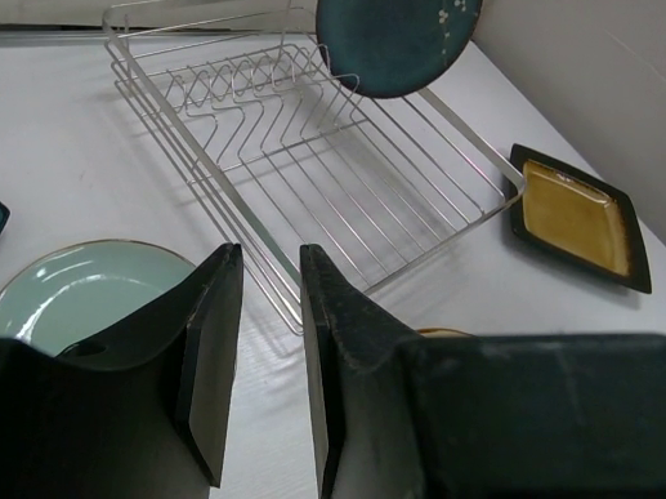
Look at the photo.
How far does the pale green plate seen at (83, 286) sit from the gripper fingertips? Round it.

Around 34 centimeters.

